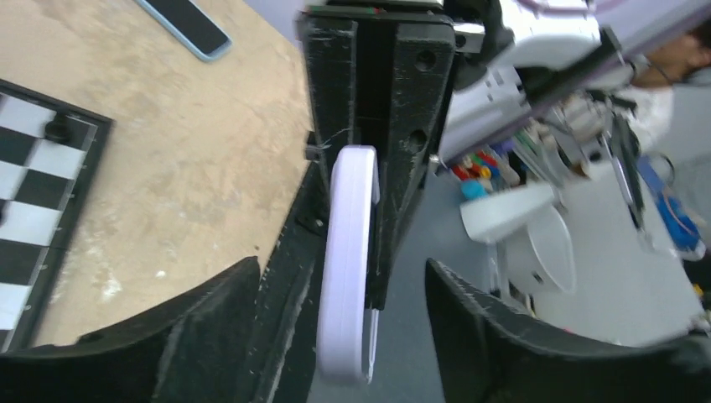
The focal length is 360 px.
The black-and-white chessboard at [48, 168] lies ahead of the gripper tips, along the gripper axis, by 17.8 cm.
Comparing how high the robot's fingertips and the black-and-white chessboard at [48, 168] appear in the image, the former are lower.
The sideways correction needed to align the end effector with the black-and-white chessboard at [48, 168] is 29.6 cm to the left.
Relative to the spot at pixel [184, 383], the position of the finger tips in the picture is higher.
